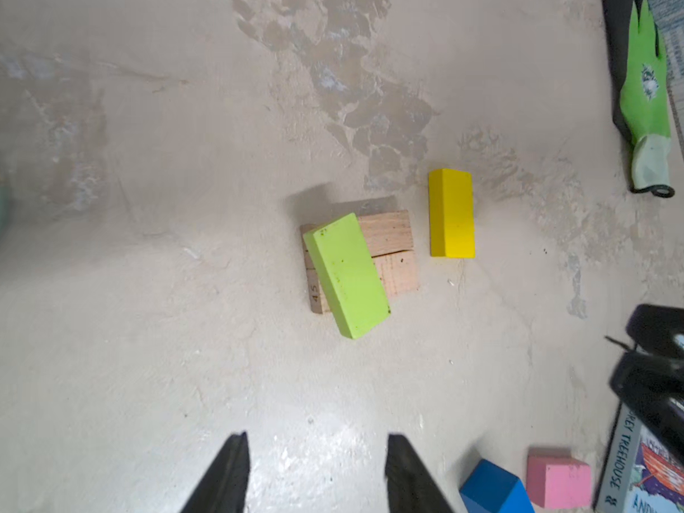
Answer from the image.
On the horizontal axis of the image, the gripper is positioned relative to the yellow block near (449, 184) on the left.
To line the light-blue cube near (498, 503) up with the gripper, the robot's other arm would have to move it in this image to the left.
The yellow block near (449, 184) is the target; the vertical direction the light-blue cube near (498, 503) needs to travel in the image is up.
